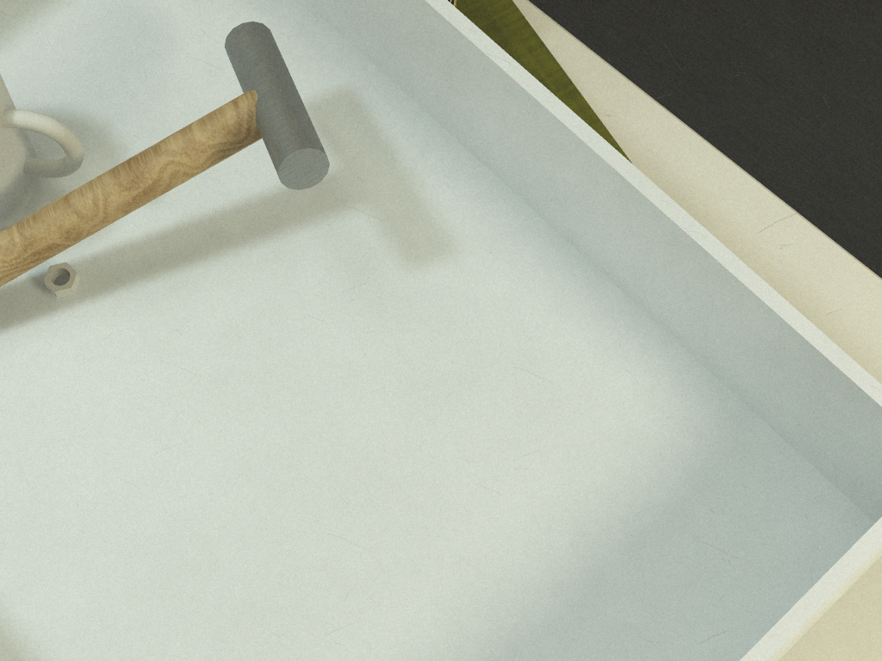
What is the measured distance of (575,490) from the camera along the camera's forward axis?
3.082ft

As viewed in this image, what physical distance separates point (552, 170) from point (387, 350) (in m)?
0.132

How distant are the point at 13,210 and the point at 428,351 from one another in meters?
0.244

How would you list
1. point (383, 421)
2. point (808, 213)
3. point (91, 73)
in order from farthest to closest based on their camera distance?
point (808, 213), point (91, 73), point (383, 421)

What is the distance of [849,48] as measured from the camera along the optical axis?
6.745ft

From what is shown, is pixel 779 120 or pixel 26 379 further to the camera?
pixel 779 120

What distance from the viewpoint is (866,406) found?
33.22 inches

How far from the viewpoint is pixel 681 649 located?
0.907 m

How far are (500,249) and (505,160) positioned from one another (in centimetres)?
4.9

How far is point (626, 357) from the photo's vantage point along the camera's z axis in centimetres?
96.8

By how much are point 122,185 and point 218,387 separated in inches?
4.68

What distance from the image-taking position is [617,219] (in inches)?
36.21

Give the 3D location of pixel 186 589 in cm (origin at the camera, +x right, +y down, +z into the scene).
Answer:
(-13.0, 13.3, 92.0)

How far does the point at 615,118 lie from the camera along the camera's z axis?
1027 mm

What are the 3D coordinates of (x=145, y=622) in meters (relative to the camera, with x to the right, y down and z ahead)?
(-0.150, 0.148, 0.914)

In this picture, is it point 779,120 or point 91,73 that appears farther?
point 779,120

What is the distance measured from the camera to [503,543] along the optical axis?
0.928 metres

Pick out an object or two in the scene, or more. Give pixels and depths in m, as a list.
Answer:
- hammer [183,157]: 0.932 m
